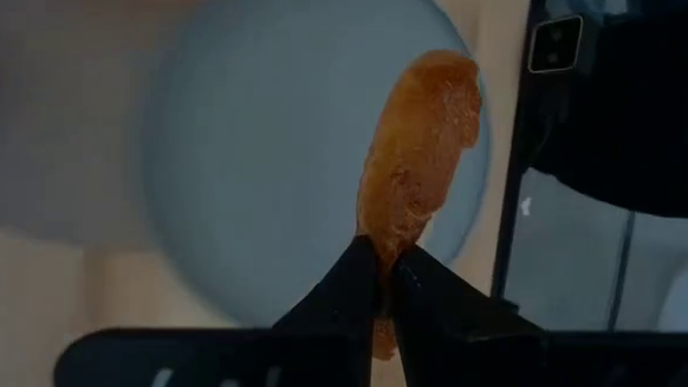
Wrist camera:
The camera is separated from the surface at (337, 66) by 270mm.
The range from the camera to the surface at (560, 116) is 336mm.
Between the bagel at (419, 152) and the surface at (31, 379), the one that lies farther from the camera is the surface at (31, 379).
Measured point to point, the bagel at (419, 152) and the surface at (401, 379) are 315mm apart.
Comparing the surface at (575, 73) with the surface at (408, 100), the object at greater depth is the surface at (575, 73).
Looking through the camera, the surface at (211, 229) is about 250mm away.
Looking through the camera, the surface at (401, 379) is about 347mm away.
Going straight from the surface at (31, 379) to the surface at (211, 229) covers 131mm.
